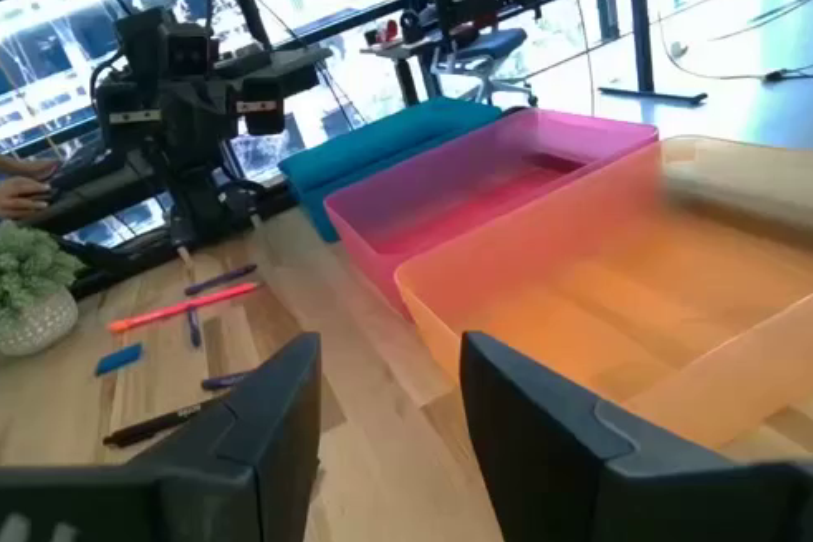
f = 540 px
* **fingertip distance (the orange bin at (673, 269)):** 35.1 centimeters.
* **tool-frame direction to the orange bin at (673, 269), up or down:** Down.
